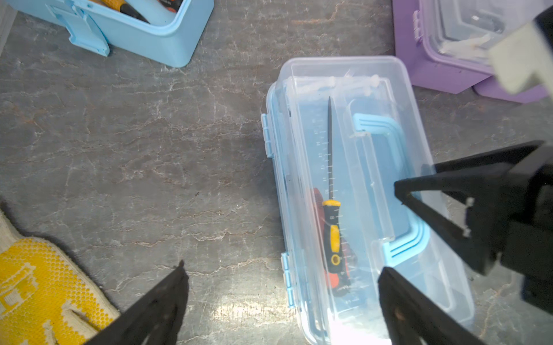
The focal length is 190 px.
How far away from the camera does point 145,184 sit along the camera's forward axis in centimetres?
25.7

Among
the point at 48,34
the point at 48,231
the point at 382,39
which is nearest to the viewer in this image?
the point at 48,231

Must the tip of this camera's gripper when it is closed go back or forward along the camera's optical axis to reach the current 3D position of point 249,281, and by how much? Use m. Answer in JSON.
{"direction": "forward", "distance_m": 0.159}

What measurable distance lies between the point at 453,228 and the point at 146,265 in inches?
12.23

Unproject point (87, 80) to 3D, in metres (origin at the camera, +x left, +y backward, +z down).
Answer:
(0.267, -0.271, -0.118)

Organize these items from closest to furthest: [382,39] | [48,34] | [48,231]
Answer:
[48,231] → [48,34] → [382,39]

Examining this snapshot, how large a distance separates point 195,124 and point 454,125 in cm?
45.9

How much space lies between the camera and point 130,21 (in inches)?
8.82

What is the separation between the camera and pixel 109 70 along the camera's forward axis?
0.913 ft

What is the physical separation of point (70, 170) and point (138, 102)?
0.116 m

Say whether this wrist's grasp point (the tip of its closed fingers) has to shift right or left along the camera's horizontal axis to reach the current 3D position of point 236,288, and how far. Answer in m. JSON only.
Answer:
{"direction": "left", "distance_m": 0.053}

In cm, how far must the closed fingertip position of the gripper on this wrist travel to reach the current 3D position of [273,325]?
20.6

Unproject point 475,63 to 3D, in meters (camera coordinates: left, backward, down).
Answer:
(-0.308, -0.300, -0.156)

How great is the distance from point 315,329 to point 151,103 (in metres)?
0.319

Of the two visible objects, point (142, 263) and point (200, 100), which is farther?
point (200, 100)

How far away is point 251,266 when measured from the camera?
258 mm

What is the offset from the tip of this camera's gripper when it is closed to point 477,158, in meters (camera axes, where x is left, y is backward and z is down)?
(-0.150, -0.050, -0.059)

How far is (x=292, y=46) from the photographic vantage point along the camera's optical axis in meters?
0.336

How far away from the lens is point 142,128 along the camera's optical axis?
10.63 inches

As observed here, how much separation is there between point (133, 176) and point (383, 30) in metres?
0.492

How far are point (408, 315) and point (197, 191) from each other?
0.251 m

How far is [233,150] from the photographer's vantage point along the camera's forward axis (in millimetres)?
284

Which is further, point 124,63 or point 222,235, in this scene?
point 124,63

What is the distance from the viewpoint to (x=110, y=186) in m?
0.250

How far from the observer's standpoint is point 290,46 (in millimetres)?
335

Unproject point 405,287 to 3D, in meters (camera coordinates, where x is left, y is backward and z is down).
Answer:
(-0.052, -0.078, 0.044)

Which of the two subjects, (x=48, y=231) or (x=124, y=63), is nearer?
(x=48, y=231)
